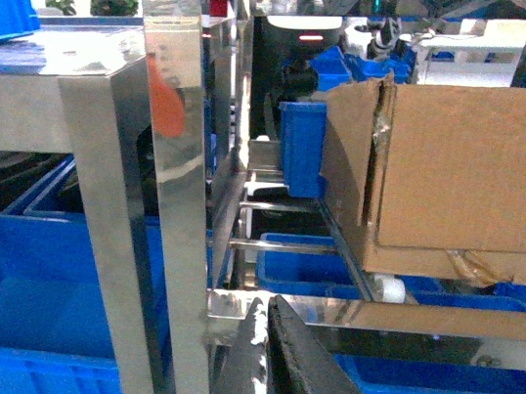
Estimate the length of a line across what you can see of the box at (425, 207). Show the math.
Actual size ≈ 18.9 cm
Edge pixels: (425, 86), (425, 275)
Size in the image = 275 - 86 = 189 px
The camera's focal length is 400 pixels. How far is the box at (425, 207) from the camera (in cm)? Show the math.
Distance from the camera = focal length × actual size / size in the image = 400 × 18.9 / 189 = 40.0 cm
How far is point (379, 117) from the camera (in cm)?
37.7
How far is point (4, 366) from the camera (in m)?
0.54
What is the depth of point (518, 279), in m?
0.40
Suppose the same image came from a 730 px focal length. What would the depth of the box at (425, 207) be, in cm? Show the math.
Distance from the camera = focal length × actual size / size in the image = 730 × 18.9 / 189 = 73.0 cm
